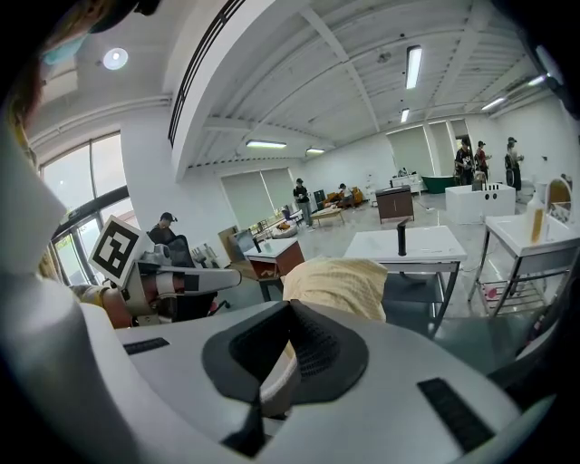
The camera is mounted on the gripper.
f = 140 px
Q: Which of these two is further from the camera: the point at [195, 274], the point at [245, 220]?
A: point at [245, 220]
Q: Roughly how far is the point at [330, 139] from the point at [217, 167] in the actual scene? [m]
A: 3.94
Q: Given the point at [242, 301] and the point at [397, 304], return the one closer to the camera.
A: point at [397, 304]
